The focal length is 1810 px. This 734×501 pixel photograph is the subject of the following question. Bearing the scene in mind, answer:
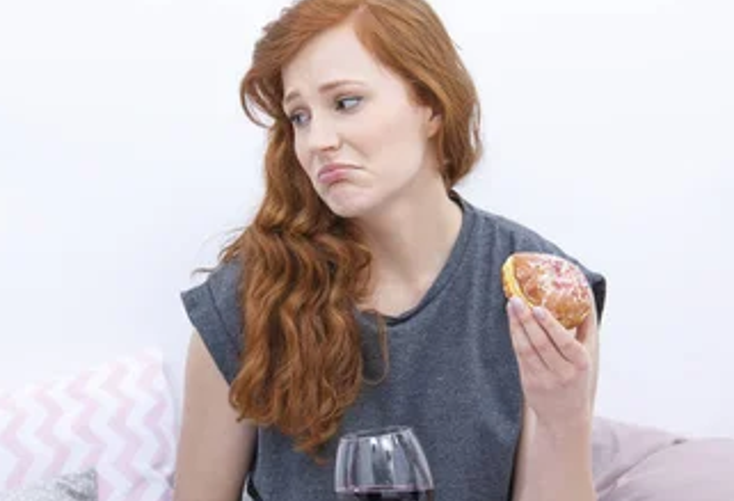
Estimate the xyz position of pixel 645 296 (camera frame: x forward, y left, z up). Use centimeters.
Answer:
(345, -53, -9)

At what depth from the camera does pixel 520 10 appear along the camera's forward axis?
347 cm

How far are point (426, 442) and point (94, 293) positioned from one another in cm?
88

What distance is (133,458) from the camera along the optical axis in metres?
3.20

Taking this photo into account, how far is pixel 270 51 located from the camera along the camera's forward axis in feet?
9.32

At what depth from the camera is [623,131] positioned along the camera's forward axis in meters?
3.46

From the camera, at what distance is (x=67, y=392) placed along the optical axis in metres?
3.24

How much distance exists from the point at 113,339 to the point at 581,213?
3.00 feet

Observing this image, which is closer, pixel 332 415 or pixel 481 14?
pixel 332 415

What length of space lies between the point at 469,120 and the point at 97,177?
32.7 inches

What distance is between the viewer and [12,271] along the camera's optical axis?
3365 millimetres

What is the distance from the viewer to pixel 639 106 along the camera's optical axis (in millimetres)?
3456

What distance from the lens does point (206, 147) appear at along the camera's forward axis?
342 cm

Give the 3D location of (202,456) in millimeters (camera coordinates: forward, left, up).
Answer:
(2791, 254, -318)

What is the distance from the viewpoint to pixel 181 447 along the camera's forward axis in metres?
2.82

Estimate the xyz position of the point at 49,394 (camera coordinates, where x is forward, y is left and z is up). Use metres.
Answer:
(3.24, 0.57, -0.26)

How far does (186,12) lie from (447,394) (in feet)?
3.39

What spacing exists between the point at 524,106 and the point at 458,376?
2.70 ft

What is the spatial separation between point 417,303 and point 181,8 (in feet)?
2.93

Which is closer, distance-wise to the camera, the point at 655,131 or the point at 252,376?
the point at 252,376

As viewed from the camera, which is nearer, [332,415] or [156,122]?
[332,415]
